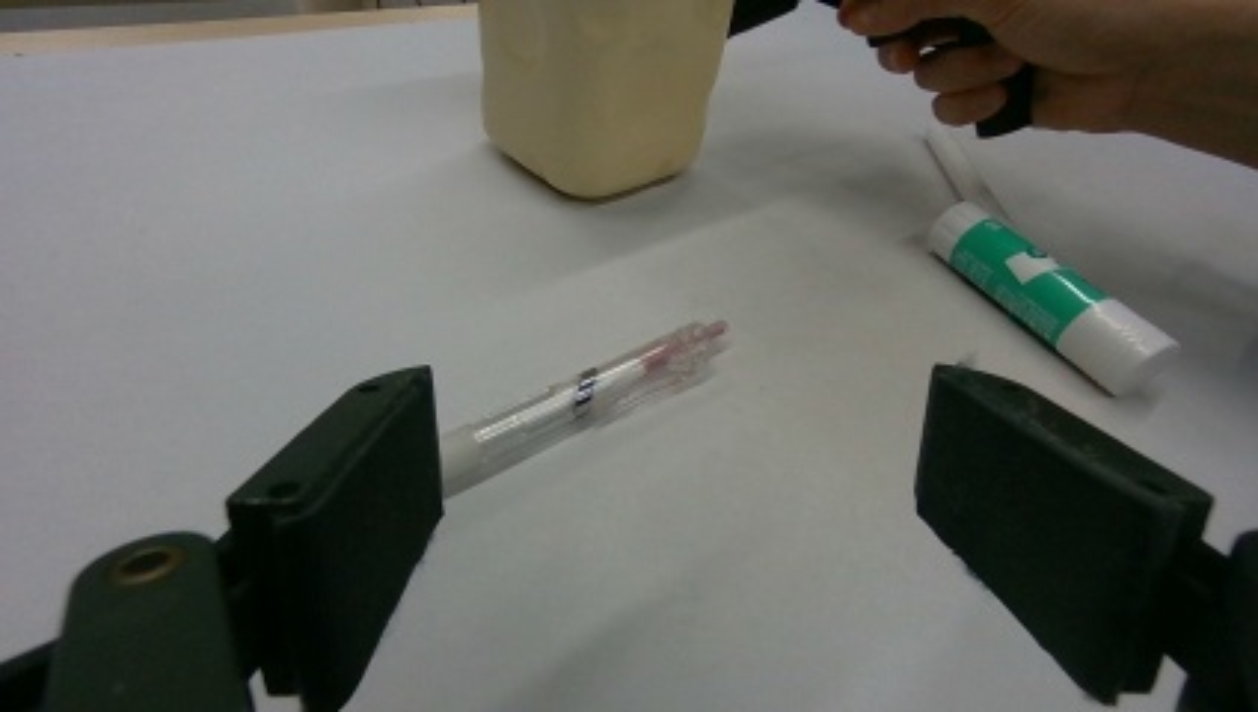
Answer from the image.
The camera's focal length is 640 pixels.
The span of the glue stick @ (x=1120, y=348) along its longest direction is 0.10 m.
